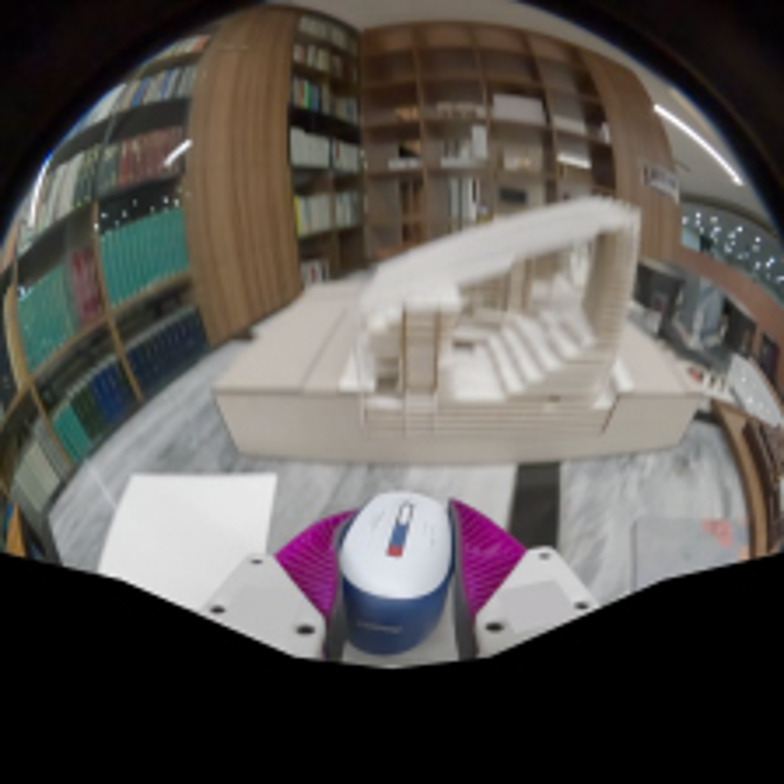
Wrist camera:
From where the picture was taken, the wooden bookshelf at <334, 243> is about 85.0 in away.
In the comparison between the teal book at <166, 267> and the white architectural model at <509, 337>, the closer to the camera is the white architectural model.
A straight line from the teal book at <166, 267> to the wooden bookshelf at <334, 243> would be 57.4 in long.
